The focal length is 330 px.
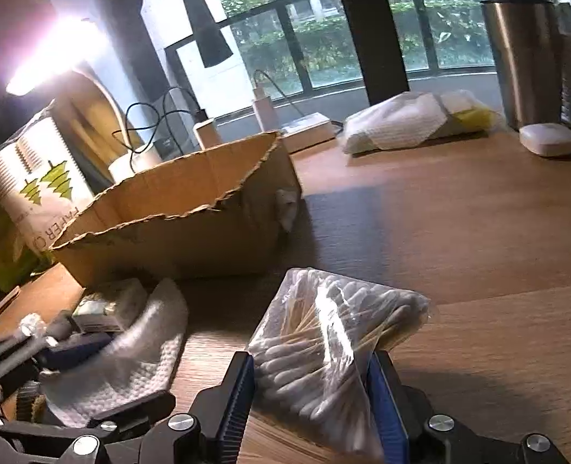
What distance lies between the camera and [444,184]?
0.870 feet

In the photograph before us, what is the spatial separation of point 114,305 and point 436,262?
24.4 centimetres

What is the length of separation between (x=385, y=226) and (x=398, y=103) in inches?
8.38

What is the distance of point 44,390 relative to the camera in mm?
177

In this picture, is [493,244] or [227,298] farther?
[227,298]

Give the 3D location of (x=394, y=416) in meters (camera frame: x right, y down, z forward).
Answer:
(0.029, 0.048, 0.075)

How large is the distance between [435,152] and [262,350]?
0.951 feet

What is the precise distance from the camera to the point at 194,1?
1248mm

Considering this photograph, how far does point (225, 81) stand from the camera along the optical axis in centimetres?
192.0

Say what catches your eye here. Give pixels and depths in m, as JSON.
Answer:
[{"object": "white bag", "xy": [402, 123], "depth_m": 0.343}, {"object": "steel tumbler", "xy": [521, 58], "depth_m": 0.252}, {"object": "small white case", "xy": [548, 140], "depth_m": 0.234}, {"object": "paper cup pack", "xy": [39, 183], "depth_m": 0.407}]

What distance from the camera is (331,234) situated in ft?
0.853

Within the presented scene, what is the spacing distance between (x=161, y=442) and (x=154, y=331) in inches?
6.42

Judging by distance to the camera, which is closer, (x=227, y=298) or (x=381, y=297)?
(x=381, y=297)

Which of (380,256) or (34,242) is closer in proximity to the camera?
(380,256)

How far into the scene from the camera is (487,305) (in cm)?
15.5

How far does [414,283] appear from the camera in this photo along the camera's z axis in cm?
18.9

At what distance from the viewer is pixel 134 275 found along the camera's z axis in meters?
0.290

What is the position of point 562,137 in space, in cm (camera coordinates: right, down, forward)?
(25.8, -10.0, 22.7)
